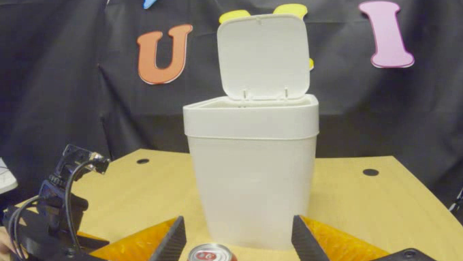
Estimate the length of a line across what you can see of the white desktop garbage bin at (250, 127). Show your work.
True size ≈ 18.0 cm
Edge pixels: (184, 131), (318, 131)
Apparent size = 318 − 184 = 134 px
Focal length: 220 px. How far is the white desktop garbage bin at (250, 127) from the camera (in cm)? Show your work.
Distance from the camera = focal length × true size / apparent size = 220 × 18.0 / 134 = 29.6 cm
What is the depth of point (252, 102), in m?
0.461
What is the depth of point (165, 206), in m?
0.481
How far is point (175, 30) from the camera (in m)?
0.870
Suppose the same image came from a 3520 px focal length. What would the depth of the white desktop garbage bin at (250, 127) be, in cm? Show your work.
Distance from the camera = focal length × true size / apparent size = 3520 × 18.0 / 134 = 472.8 cm
